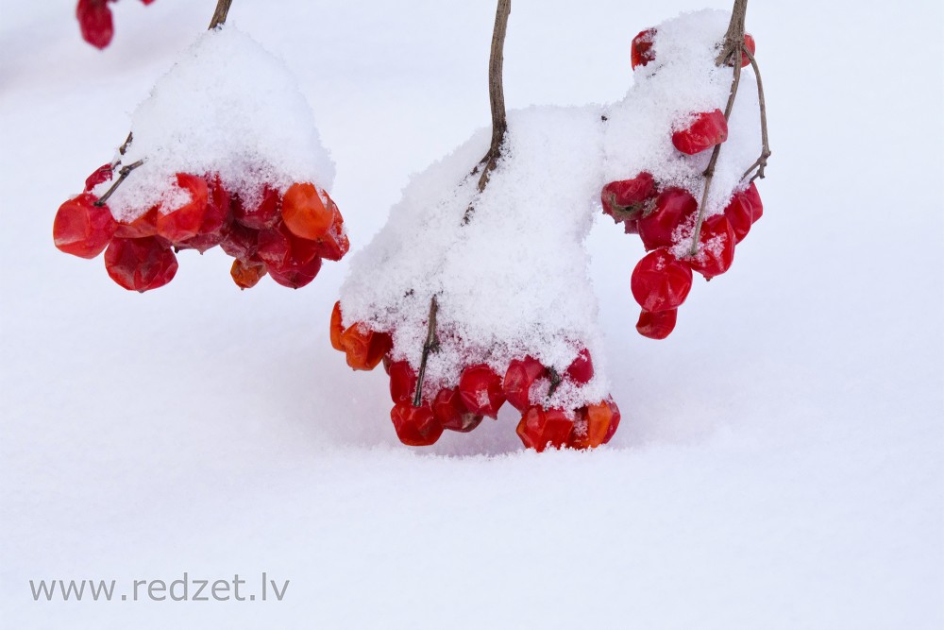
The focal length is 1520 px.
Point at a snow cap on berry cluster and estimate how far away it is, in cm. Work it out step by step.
Position in the image: (494, 257)
Edges: (414, 367), (596, 107)
Span in pixels = √((596 - 414)² + (367 - 107)²) = 317 px
Physical span ≈ 4.9 cm
Distance = focal length · physical span / span in pixels = 1520 · 4.9 / 317 = 23.5 cm
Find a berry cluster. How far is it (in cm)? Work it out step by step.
Position in the image: (678, 219)
Edges: (652, 29), (664, 338)
Span in pixels = √((664 - 652)² + (338 - 29)²) = 309 px
Physical span ≈ 4.6 cm
Distance = focal length · physical span / span in pixels = 1520 · 4.6 / 309 = 22.6 cm
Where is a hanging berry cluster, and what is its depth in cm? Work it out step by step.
Position in the image: (206, 227)
Edges: (53, 229), (345, 235)
Span in pixels = √((345 - 53)² + (235 - 229)²) = 292 px
Physical span ≈ 4.2 cm
Distance = focal length · physical span / span in pixels = 1520 · 4.2 / 292 = 21.9 cm
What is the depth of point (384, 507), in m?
0.20
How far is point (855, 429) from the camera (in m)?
0.23
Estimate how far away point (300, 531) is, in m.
0.20
